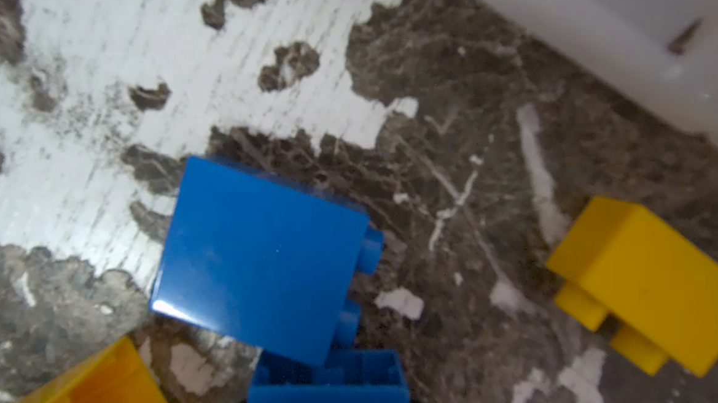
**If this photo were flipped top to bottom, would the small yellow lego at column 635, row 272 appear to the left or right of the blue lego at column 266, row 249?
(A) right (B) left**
A

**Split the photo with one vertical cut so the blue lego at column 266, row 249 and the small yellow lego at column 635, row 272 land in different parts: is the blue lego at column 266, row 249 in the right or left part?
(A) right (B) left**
B

